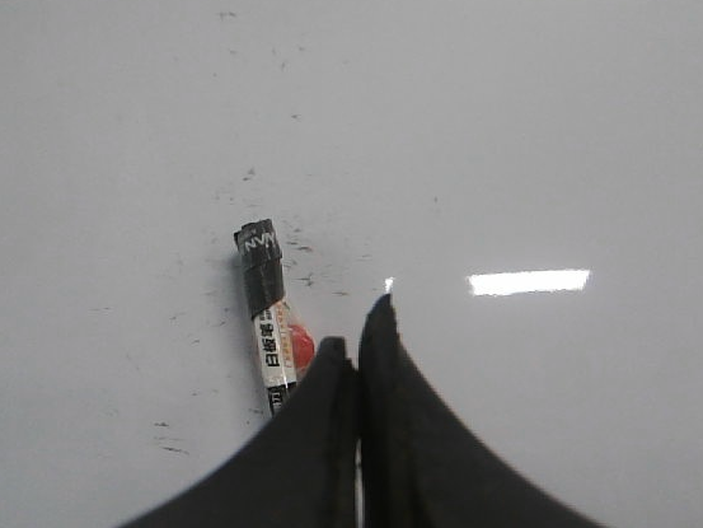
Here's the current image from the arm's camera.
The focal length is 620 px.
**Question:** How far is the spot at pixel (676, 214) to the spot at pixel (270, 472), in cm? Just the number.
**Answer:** 32.7

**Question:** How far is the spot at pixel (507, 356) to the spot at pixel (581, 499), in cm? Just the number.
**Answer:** 7.8

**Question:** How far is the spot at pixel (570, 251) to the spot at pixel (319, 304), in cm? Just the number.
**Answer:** 13.8

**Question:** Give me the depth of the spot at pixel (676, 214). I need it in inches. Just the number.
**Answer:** 13.3

